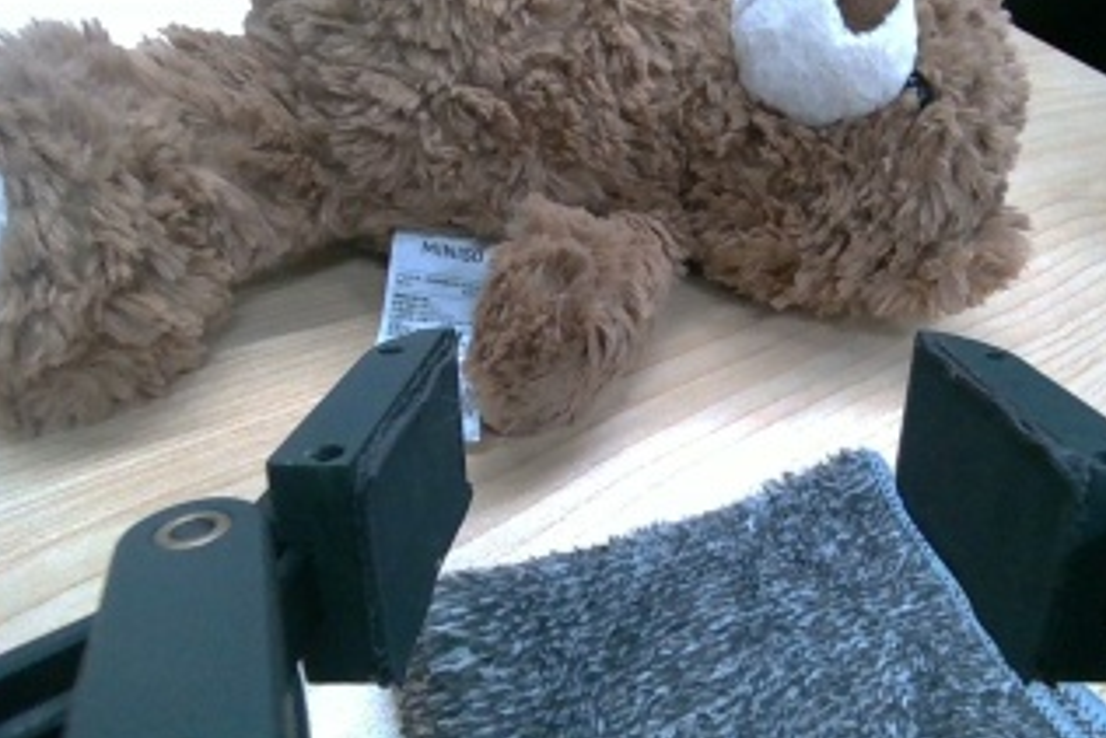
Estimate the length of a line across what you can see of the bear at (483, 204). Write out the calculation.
Actual span ≈ 26.3 cm
Edges: (8, 204), (1006, 204)
Span in the image = 1006 − 8 = 998 px
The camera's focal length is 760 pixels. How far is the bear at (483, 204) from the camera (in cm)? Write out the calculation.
Distance = focal length × actual span / span in the image = 760 × 26.3 / 998 = 20.0 cm
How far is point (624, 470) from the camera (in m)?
0.21
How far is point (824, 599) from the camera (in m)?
0.18
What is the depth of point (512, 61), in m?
0.20
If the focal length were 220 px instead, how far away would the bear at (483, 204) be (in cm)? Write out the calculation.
Distance = focal length × actual span / span in the image = 220 × 26.3 / 998 = 5.8 cm
